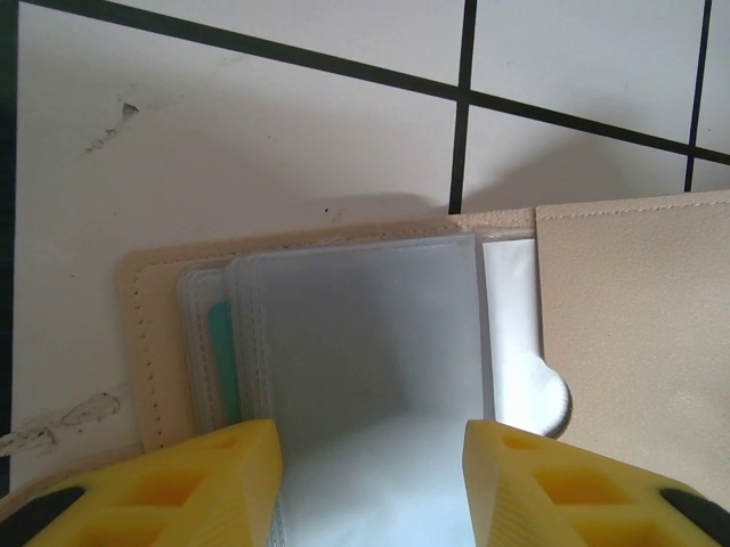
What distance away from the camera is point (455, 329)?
0.115m

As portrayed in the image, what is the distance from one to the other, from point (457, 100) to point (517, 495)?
3.78 inches

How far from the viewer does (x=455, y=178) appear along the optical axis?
0.397ft

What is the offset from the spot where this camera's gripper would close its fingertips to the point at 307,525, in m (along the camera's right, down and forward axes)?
(-0.014, 0.023, 0.009)

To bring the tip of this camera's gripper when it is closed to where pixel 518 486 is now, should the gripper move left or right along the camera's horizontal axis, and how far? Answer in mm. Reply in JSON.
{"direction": "right", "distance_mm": 21}

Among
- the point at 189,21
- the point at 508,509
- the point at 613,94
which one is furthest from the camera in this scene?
the point at 613,94

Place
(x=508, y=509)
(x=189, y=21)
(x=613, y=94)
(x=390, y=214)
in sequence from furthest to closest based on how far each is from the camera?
(x=613, y=94) → (x=390, y=214) → (x=189, y=21) → (x=508, y=509)

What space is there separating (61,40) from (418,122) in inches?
3.05

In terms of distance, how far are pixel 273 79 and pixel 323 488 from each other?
0.307 ft

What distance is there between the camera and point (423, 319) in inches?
4.36

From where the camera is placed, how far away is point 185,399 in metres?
0.097

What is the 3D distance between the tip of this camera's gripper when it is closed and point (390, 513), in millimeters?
31

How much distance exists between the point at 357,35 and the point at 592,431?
0.125m

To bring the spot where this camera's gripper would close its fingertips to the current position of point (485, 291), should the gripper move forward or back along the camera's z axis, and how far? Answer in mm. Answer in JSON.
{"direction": "forward", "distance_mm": 26}

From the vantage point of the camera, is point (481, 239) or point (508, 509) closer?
point (508, 509)

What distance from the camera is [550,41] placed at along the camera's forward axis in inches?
5.13

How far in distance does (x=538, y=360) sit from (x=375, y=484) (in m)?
0.058

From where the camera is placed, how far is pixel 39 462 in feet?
0.285

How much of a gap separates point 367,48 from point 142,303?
0.256ft

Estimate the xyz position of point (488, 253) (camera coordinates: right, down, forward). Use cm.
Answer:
(3.4, -0.6, 12.0)

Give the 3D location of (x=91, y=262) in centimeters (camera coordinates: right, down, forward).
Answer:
(-5.3, -0.3, 8.8)

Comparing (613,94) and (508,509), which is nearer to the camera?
(508,509)

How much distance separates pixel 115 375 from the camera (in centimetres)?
9.1

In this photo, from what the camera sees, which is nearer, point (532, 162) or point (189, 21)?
point (189, 21)

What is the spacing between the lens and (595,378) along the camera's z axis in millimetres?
125

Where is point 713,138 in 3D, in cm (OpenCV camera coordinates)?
(12.9, -5.1, 16.4)

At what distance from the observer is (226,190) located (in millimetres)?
98
